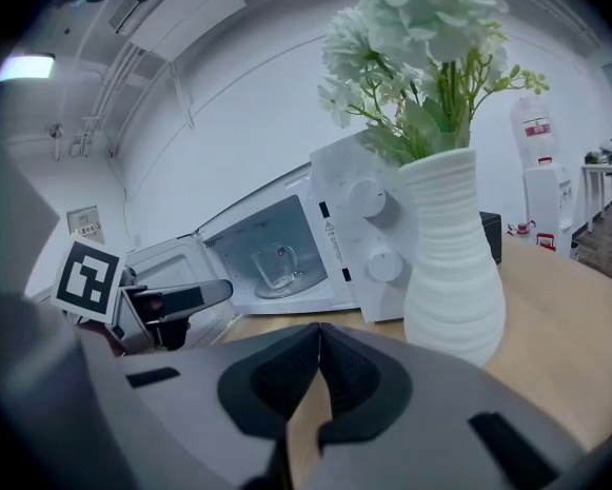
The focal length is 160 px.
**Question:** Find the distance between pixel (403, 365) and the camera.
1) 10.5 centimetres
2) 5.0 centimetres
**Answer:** 2

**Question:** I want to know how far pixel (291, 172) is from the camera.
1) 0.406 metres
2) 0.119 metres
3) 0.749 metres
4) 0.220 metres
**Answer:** 4

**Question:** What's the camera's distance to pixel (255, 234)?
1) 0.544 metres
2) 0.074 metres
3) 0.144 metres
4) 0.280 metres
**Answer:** 1

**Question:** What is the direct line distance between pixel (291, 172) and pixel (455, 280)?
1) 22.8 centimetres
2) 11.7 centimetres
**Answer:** 1

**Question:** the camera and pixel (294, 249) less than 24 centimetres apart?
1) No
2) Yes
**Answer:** 1

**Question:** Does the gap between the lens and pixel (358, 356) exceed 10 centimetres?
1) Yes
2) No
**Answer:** 2

